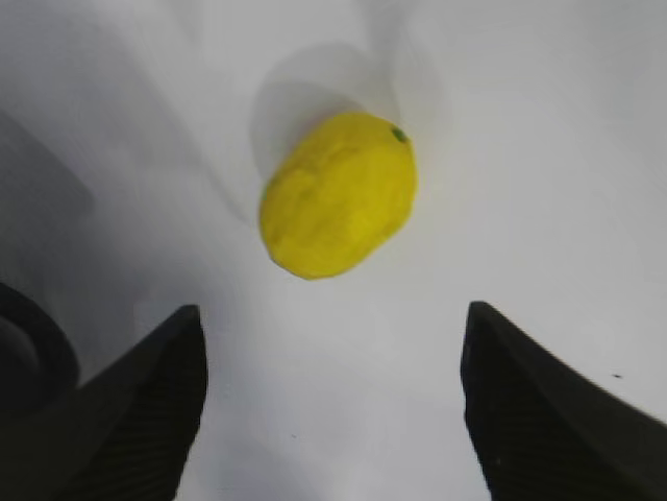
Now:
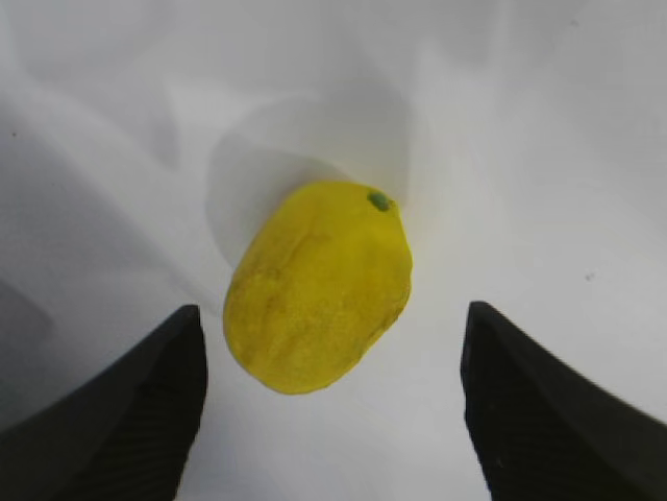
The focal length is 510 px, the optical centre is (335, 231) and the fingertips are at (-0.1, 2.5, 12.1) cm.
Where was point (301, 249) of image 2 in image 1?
[335, 156]
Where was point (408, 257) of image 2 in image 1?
[414, 180]
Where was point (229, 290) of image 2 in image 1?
[268, 185]
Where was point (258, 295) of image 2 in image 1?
[294, 189]
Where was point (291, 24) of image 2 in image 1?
out of view
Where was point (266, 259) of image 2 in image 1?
[305, 160]
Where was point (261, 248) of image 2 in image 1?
[301, 152]
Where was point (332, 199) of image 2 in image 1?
[364, 124]
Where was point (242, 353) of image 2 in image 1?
[272, 234]
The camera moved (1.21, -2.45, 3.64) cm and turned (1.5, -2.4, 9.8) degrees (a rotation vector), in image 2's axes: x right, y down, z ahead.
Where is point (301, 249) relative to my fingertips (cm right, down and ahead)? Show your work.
Same point in image 1: (335, 156)
Lens distortion: small
Without the rotation = (335, 156) rotated by (-1.5, 2.4, -9.8) degrees = (345, 169)
Disparity in y = 169 - 249 = -80 px
Pixels from centre = 169 - 231 = -62 px
Depth = (focal length · move down - pixels from centre · move ahead) / disparity = (510 · (-2.45) - (-62) · 3.64) / (-80) = (-1249.5 - (-225.68)) / (-80) = -1023.82 / (-80) = 12.8 cm
Right of the camera = (x - centre x) · depth / focal length = (301 - 335) · 12.8 / 510 = -0.9 cm
Down from the camera = (y - centre y) · depth / focal length = (249 - 231) · 12.8 / 510 = 0.5 cm
Offset = (right, down, depth) - fingertips = (-0.9, 0.5, 12.8) - (-0.1, 2.5, 12.1) = (-0.8, -2.0, 0.7) cm
Between the fingers? no
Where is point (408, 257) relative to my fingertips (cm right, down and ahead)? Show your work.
Same point in image 1: (414, 180)
Lens distortion: small
Without the rotation = (414, 180) rotated by (-1.5, 2.4, -9.8) degrees = (427, 179)
Disparity in y = 179 - 257 = -78 px
Pixels from centre = 179 - 231 = -52 px
Depth = (focal length · move down - pixels from centre · move ahead) / disparity = (510 · (-2.45) - (-52) · 3.64) / (-78) = (-1249.5 - (-189.28)) / (-78) = -1060.22 / (-78) = 13.6 cm
Right of the camera = (x - centre x) · depth / focal length = (408 - 335) · 13.6 / 510 = 1.9 cm
Down from the camera = (y - centre y) · depth / focal length = (257 - 231) · 13.6 / 510 = 0.7 cm
Offset = (right, down, depth) - fingertips = (1.9, 0.7, 13.6) - (-0.1, 2.5, 12.1) = (2.0, -1.8, 1.5) cm
Between the fingers? no
